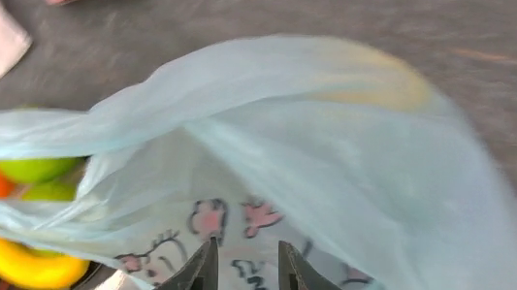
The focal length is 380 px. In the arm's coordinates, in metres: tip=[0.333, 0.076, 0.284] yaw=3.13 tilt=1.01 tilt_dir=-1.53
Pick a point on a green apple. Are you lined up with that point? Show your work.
Green apple: at (27, 170)
Going straight down, the gripper lands at: (269, 252)
Offset right in the image ≈ -0.235 m
Offset up in the image ≈ 0.081 m
Image right, in the arm's axes = (cos(yaw), sin(yaw)) = (cos(3.13), sin(3.13)) = (-1.000, 0.012)
Image up, in the arm's axes = (-sin(yaw), cos(yaw)) = (-0.012, -1.000)
Move = offset right × image right + offset up × image up = -0.235 × (-1.000, 0.012) + 0.081 × (-0.012, -1.000) = (0.234, -0.084) m
Target = tip + move = (0.333, 0.076) + (0.234, -0.084) = (0.567, -0.008) m
Distance to move = √(0.234² + (-0.084)²) = 0.249 m
Lined up (within 0.02 m)? 0.249 ≥ 0.02, so no
